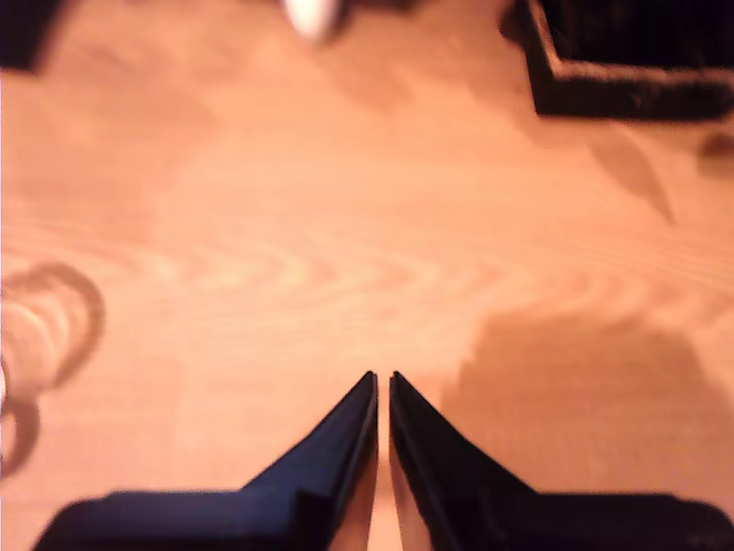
Prompt: closer one? the point at [192, 39] / the point at [458, 218]
Response: point at [458, 218]

Prompt: How far back from the lens is the point at [22, 136] (meters)?
Response: 0.299

Prompt: Depth of the point at [288, 264] from the viewer (meters)?
Response: 0.270

Prompt: Next: depth of the point at [430, 132] minus depth of the point at [41, 449]. Measure in meters.
Response: 0.075

Prompt: In three-dimensional space, how far apart are the point at [371, 219] and the point at [41, 449] (meters)?
Response: 0.188

